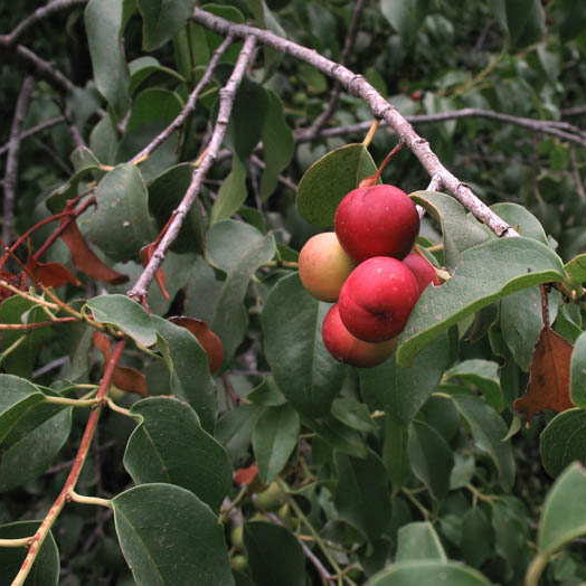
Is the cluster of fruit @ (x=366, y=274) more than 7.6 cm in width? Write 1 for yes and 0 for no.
0
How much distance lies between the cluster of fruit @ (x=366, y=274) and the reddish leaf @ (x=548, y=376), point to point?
Looks like 5 cm.
